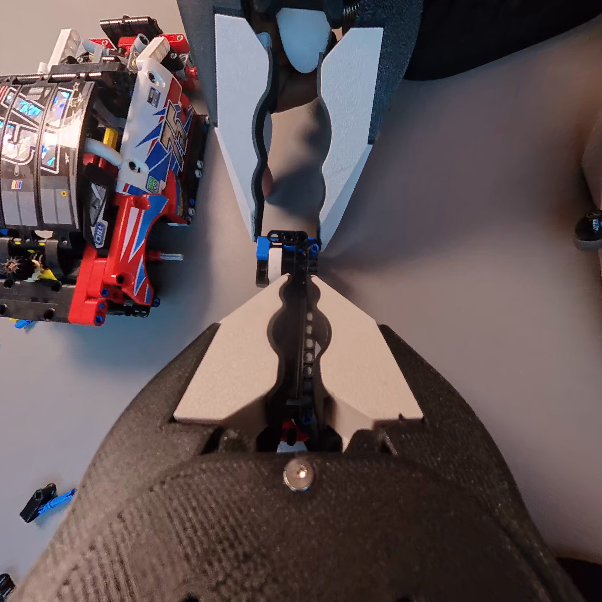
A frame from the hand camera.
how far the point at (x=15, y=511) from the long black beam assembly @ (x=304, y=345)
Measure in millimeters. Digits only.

234

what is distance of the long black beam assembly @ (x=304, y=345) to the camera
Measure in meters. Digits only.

0.146

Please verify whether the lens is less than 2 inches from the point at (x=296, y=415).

no

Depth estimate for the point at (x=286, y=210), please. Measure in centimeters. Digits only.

18.9

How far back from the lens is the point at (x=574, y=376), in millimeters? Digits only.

149

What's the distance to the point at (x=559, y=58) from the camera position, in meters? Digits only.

0.182

